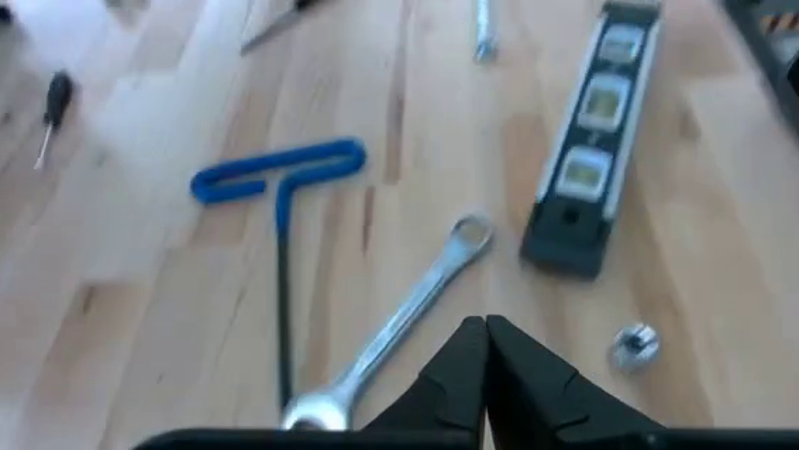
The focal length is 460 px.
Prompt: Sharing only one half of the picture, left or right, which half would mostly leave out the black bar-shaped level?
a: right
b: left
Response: b

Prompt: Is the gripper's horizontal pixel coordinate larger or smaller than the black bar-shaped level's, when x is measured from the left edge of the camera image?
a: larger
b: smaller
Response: b

